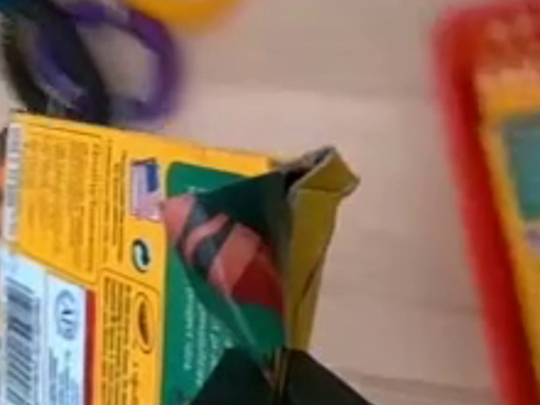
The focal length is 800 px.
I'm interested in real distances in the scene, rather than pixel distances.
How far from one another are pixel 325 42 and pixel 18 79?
107mm

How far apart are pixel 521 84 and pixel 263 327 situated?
0.178 meters

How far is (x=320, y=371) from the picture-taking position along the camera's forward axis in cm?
9.7

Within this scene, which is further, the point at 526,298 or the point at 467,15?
the point at 526,298

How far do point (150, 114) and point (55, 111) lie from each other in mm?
34

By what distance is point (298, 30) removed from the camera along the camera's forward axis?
0.909 ft

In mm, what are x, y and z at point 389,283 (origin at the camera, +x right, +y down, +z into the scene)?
(40, 28, 274)

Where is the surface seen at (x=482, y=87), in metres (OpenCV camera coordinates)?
(0.065, -0.035, 0.255)

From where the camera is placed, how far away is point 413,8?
0.895 ft

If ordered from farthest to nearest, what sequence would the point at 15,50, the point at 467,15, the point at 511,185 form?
1. the point at 15,50
2. the point at 511,185
3. the point at 467,15

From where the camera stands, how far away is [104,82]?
0.277 metres

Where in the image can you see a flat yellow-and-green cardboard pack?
(131, 293)

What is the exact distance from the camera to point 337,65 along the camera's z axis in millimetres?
276

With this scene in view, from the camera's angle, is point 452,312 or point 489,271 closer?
point 489,271

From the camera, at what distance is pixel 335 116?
27.6 cm

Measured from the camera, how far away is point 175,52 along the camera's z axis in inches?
11.06

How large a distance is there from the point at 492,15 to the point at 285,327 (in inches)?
5.72

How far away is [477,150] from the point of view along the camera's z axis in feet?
0.780
